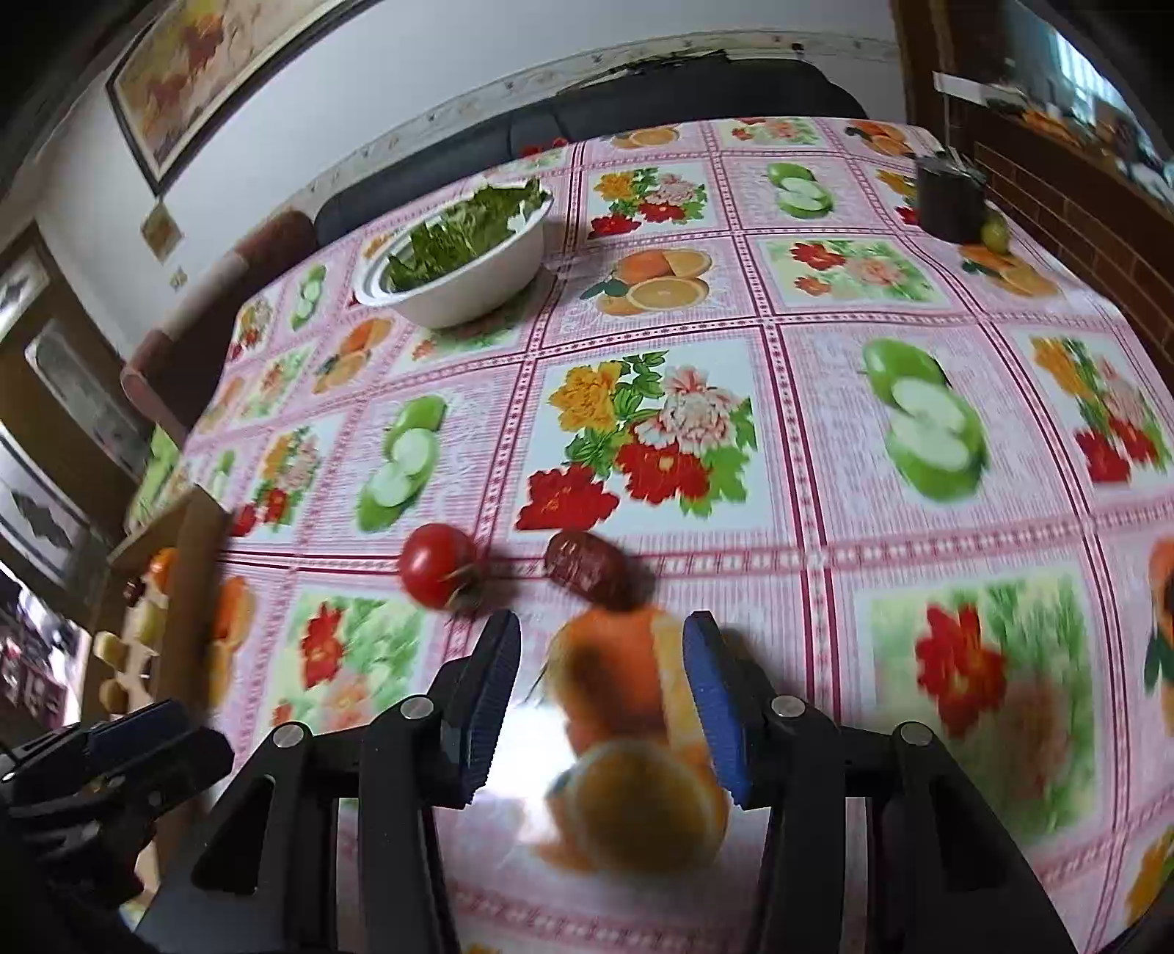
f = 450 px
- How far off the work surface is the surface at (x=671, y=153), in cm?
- roughly 3.5 centimeters
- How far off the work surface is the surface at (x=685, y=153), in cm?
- roughly 3.4 centimeters
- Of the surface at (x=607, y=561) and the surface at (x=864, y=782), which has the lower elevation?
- the surface at (x=607, y=561)
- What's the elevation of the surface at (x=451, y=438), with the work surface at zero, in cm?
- roughly 0.0 centimeters
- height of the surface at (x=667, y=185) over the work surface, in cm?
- roughly 1.8 centimeters
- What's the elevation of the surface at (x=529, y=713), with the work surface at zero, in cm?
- roughly 0.0 centimeters
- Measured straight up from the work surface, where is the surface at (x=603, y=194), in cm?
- roughly 2.0 centimeters
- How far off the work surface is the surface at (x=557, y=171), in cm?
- roughly 4.1 centimeters
